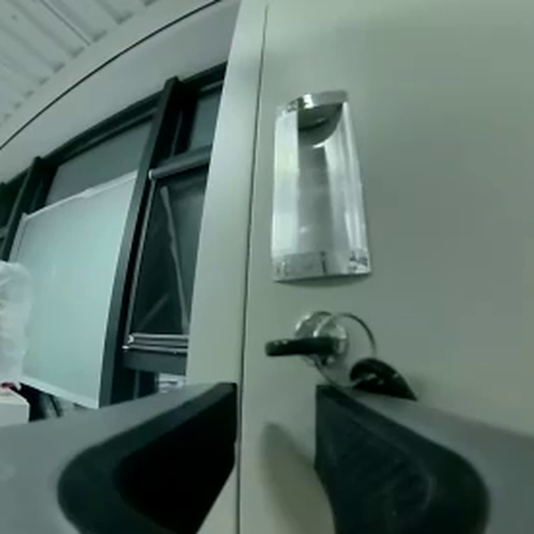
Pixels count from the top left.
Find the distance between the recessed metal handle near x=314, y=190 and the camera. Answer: About 138 mm
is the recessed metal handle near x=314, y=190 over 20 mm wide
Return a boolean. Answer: True
